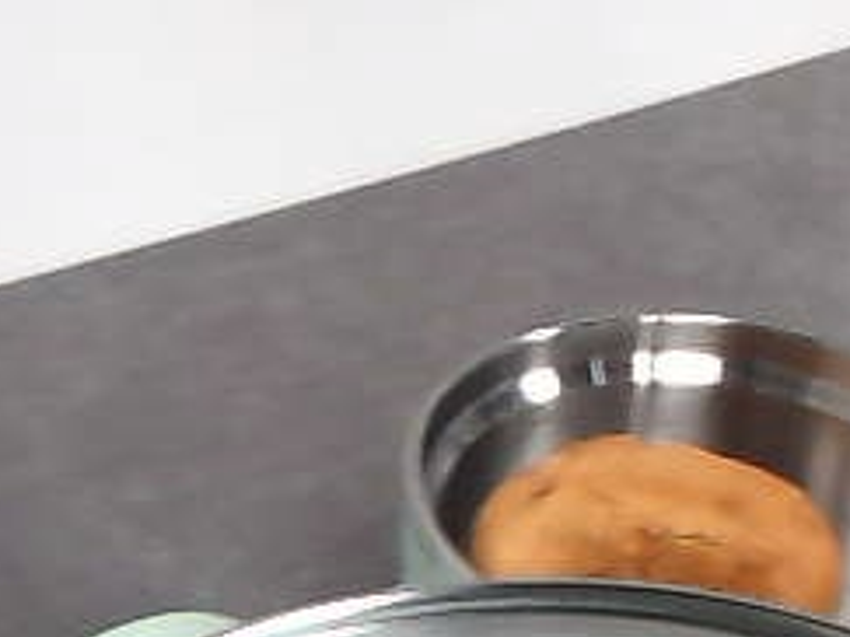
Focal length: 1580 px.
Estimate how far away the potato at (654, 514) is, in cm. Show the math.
Real size: about 9.0 cm
Endpoints: (488, 497), (840, 535)
Size in the image = sqrt((840 - 488)^2 + (535 - 497)^2) = 354 px
Depth = focal length * real size / size in the image = 1580 * 9.0 / 354 = 40.2 cm
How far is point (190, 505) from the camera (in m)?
0.59
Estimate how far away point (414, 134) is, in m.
0.81
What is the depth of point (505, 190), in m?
0.81
